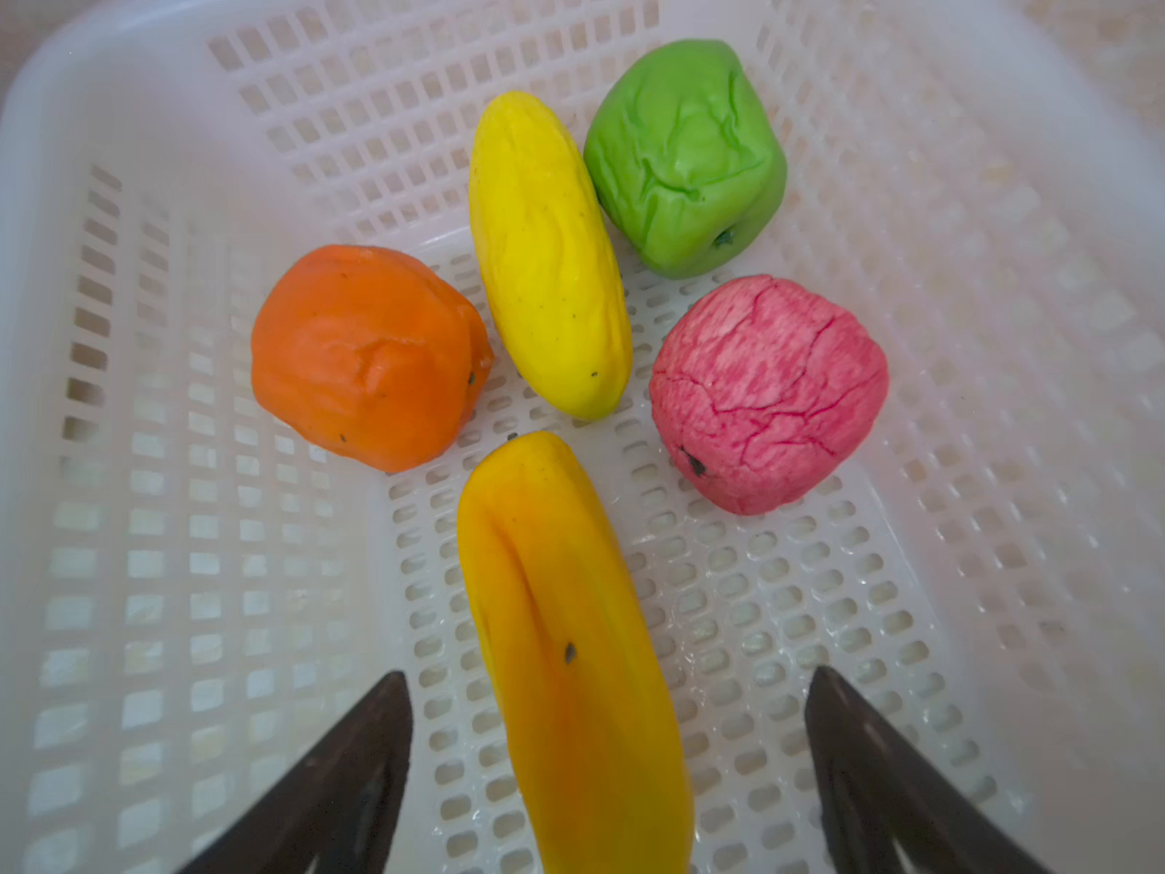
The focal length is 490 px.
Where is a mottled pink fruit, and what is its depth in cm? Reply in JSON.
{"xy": [767, 387], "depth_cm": 13.4}
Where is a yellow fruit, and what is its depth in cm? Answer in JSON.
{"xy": [549, 268], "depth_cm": 16.4}
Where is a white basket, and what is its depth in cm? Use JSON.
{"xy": [170, 580], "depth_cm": 12.5}
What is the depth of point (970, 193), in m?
0.131
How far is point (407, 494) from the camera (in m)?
0.198
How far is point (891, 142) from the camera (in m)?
0.149
